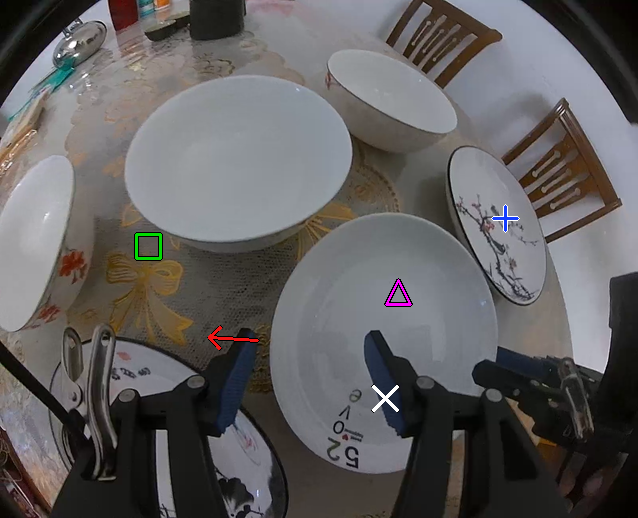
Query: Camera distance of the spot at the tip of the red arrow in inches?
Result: 5.7
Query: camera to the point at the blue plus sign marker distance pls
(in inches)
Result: 8.4
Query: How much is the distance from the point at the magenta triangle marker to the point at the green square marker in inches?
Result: 7.3
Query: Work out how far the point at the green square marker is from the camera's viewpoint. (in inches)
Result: 5.9
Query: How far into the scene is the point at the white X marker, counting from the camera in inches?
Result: 3.3
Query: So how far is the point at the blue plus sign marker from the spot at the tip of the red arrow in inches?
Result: 12.7
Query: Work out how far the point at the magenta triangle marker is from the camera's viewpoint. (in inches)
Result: 6.6
